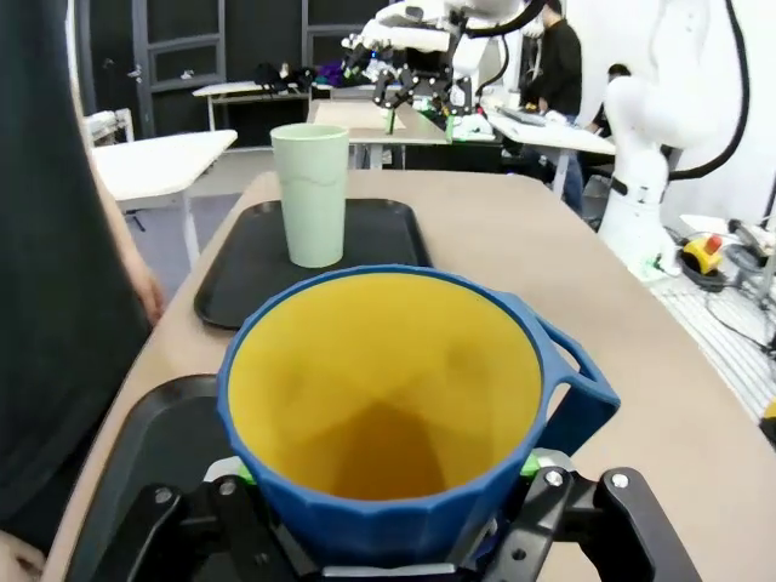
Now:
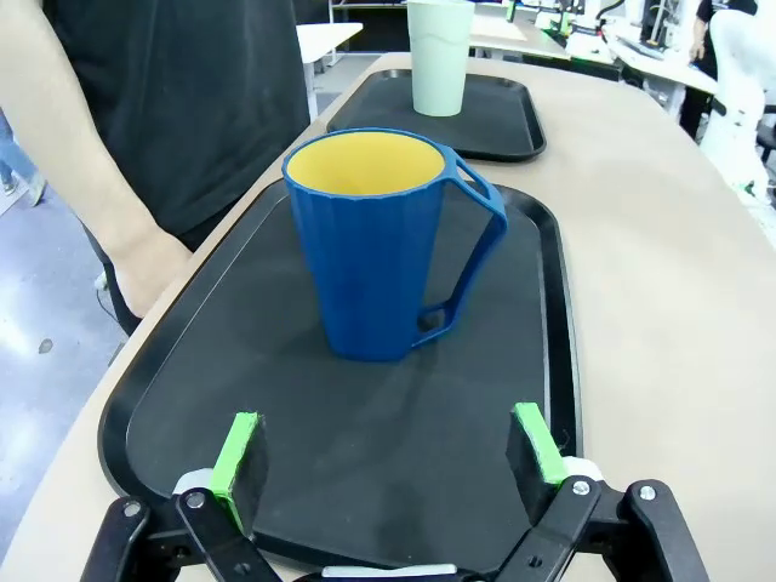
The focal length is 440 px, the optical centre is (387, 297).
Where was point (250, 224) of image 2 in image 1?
[119, 468]
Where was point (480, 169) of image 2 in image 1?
hidden
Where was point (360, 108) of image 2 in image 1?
[234, 266]
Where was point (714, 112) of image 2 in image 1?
[614, 192]
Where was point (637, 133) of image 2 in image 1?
[537, 245]
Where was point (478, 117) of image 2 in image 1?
[362, 259]
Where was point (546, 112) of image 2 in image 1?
[436, 238]
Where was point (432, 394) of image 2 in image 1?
out of view
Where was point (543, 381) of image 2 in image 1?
out of view
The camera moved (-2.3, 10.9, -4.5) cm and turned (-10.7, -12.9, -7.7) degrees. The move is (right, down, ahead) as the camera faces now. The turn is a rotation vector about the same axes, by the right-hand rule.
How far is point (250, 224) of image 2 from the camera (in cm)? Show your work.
In image 1: (119, 468)
Lens distortion: too large to triangulate
Depth ≈ 35.9 cm
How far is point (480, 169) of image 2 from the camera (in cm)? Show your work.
In image 1: hidden, so can't triangulate
Depth ≈ 44.6 cm
